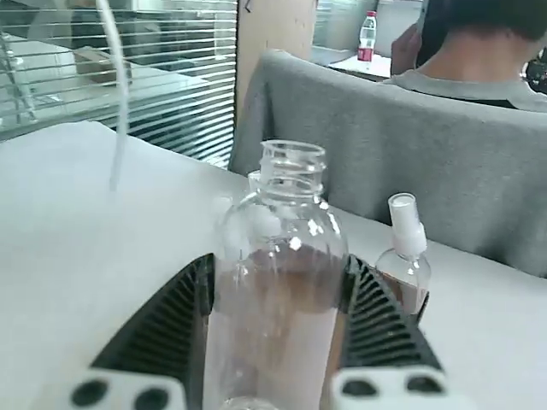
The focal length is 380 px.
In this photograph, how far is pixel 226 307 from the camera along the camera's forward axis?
130 mm

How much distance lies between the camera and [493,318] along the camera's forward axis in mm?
411

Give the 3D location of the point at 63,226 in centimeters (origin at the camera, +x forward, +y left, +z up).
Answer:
(47.8, 26.8, -2.7)

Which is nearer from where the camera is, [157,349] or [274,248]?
[157,349]

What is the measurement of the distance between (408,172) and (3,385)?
1.474 feet

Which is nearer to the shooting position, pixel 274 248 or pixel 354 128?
pixel 274 248

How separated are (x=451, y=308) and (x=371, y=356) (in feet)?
1.242

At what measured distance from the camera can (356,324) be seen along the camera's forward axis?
0.097 meters

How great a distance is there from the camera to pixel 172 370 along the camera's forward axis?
3.29 inches

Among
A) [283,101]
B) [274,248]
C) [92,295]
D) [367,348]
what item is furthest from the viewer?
[283,101]

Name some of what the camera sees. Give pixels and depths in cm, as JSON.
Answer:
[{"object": "capped bottle", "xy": [403, 257], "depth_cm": 28.3}]

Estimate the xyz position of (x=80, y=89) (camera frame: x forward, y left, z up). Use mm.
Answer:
(911, 471, 273)

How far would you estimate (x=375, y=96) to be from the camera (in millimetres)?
465

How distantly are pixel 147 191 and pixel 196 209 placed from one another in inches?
3.55

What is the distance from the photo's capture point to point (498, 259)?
0.496 meters

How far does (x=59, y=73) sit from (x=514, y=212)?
3.020 feet

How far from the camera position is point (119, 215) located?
1.681 ft

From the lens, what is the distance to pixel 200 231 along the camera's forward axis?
0.496m
